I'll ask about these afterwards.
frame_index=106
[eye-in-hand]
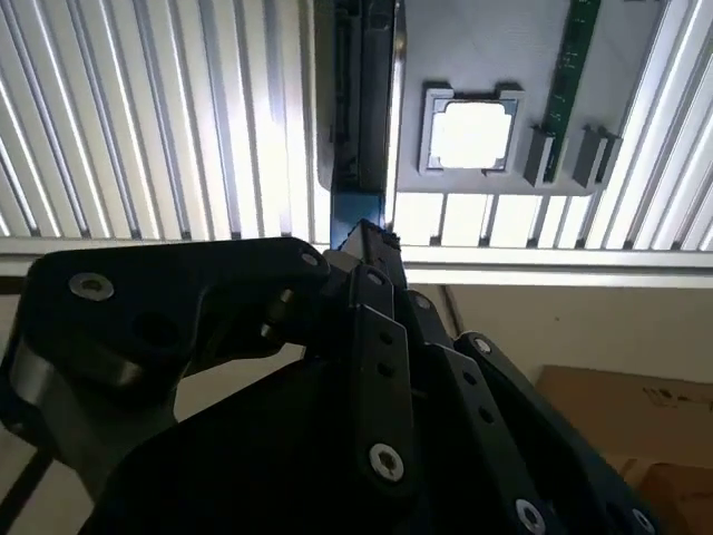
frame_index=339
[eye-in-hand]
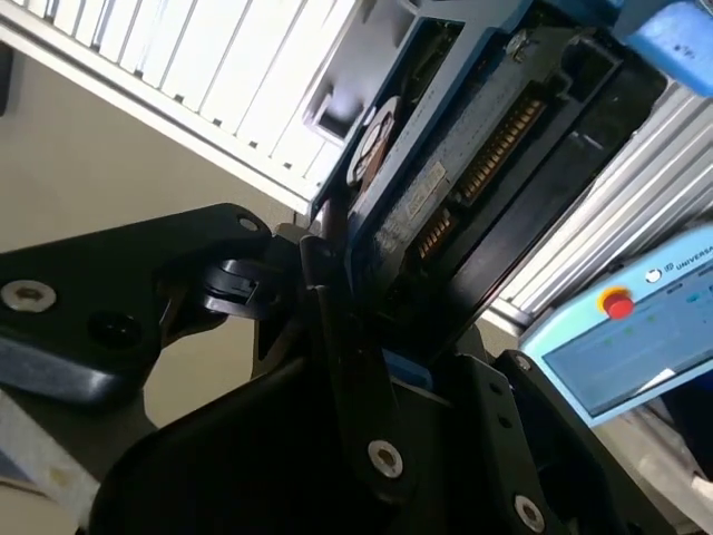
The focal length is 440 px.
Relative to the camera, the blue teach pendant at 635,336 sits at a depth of 21 in.
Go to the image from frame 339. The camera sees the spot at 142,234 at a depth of 3 in.
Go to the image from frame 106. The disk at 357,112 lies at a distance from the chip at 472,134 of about 6 in.
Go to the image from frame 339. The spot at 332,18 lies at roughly 15 in from the camera.
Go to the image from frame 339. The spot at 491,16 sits 4 in from the camera.
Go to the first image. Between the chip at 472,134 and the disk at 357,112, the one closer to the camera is the disk.
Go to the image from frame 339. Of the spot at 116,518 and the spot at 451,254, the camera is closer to the spot at 116,518.
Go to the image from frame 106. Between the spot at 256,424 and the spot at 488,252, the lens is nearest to the spot at 256,424.
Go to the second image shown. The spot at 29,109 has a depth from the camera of 47 in.
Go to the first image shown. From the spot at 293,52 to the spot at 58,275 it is 10 in.
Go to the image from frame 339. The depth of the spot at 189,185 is 51 in.
